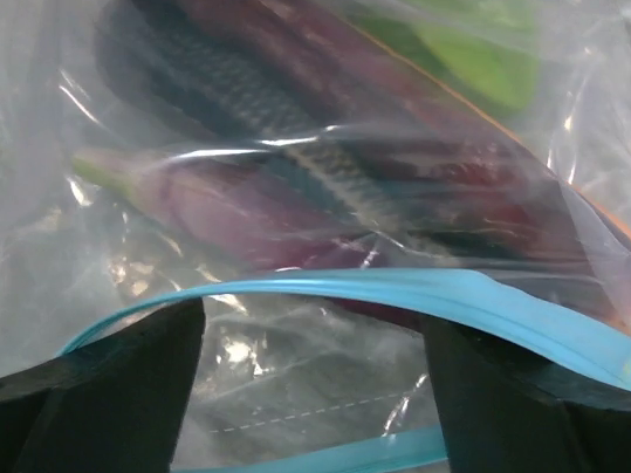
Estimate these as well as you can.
**Of pixel (301, 46) and pixel (169, 459), which has the smaller depth?**
pixel (169, 459)

**Which is farther out, pixel (384, 52) or pixel (163, 342)?**
pixel (384, 52)

**I'd like to know the distance between pixel (258, 349) and pixel (610, 148). I need it in cm.**
17 cm

**How far into the scene is pixel (610, 148), counting from the camera, in cm?**
20 cm

**the depth at pixel (268, 239), in cm?**
19 cm

**Depth of pixel (258, 349) from the viewer, in cm?**
19 cm

